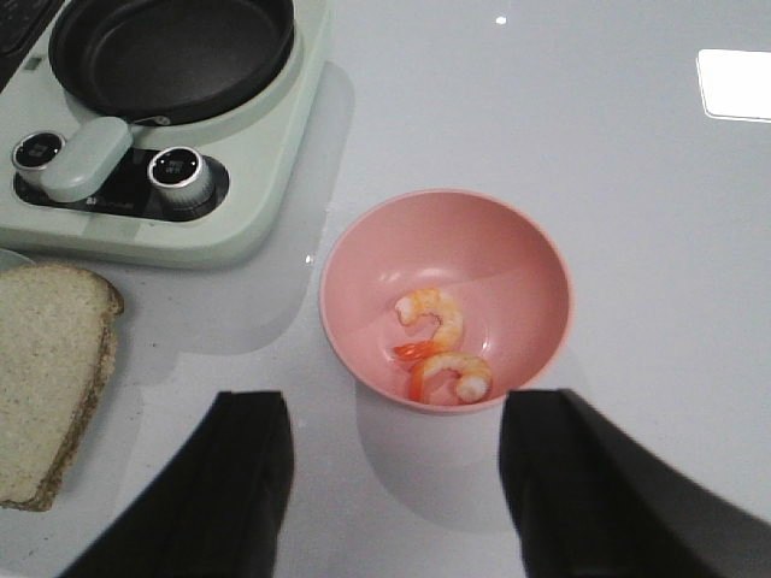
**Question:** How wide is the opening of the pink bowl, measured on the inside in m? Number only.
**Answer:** 0.13

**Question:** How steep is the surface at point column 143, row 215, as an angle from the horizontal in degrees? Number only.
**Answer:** 12

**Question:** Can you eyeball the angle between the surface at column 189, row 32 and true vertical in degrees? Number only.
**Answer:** 88

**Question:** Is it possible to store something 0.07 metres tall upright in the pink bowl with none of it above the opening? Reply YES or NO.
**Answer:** NO

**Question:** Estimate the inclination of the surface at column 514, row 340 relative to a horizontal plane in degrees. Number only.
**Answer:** 45

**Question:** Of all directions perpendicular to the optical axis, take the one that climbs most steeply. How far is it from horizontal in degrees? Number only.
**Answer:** 29

